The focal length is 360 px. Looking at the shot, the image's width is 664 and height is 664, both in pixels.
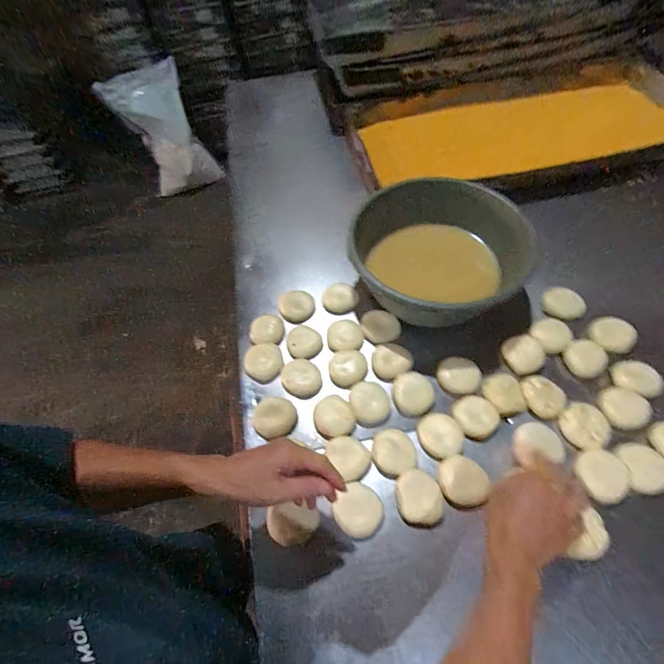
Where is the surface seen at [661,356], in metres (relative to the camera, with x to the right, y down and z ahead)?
(0.687, 0.052, 0.746)

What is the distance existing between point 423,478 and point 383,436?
8.1 cm

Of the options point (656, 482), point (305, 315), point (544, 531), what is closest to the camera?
point (544, 531)

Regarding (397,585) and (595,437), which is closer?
(397,585)

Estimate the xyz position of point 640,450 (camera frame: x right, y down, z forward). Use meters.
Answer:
(0.421, 0.162, 0.488)

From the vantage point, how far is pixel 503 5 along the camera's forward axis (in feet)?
2.51

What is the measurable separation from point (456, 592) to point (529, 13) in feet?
3.68

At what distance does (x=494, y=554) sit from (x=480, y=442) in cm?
19.0

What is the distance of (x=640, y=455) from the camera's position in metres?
0.49

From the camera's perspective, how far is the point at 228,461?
15.12 inches

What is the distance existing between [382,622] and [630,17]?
1265mm

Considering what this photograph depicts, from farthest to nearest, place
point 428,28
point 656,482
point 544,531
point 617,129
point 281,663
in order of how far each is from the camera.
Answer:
1. point 617,129
2. point 428,28
3. point 656,482
4. point 281,663
5. point 544,531

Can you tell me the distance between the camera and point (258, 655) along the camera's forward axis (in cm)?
41.6

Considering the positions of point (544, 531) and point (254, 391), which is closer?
point (544, 531)

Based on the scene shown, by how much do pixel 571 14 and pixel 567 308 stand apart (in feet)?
2.29

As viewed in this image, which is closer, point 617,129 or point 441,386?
point 441,386

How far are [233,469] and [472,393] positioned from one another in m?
0.38

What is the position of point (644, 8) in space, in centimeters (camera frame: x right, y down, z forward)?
(68.3, -70.9, 78.2)

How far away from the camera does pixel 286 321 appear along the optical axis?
66.0cm

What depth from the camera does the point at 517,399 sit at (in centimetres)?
53.3

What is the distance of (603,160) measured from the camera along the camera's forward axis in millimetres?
721

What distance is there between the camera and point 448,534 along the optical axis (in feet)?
1.52

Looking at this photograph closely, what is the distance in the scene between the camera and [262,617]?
0.43 m
